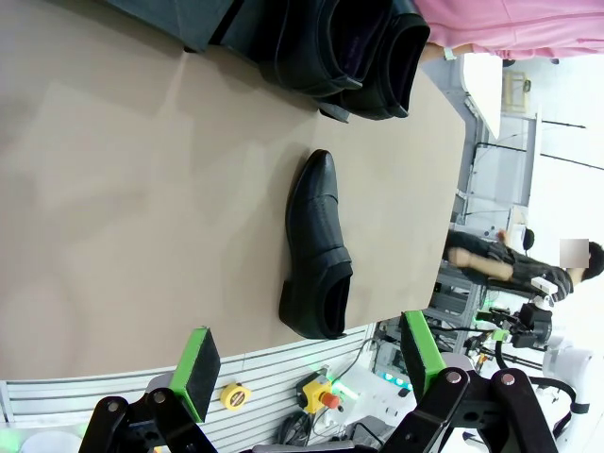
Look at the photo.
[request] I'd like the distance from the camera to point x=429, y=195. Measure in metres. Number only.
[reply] 0.845
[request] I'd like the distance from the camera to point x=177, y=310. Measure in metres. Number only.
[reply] 0.386
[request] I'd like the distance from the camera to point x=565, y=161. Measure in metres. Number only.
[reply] 3.007
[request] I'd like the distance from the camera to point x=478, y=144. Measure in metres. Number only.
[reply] 3.714
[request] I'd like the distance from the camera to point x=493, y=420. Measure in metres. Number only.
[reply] 0.084
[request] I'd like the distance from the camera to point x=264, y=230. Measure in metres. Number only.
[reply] 0.463
